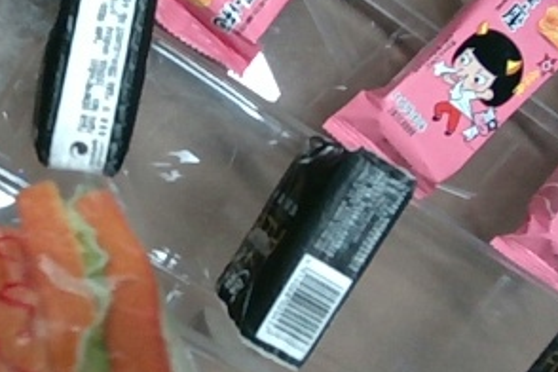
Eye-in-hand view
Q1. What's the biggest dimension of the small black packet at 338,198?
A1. Roughly 7.2 centimetres

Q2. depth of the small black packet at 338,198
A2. Roughly 23.7 centimetres

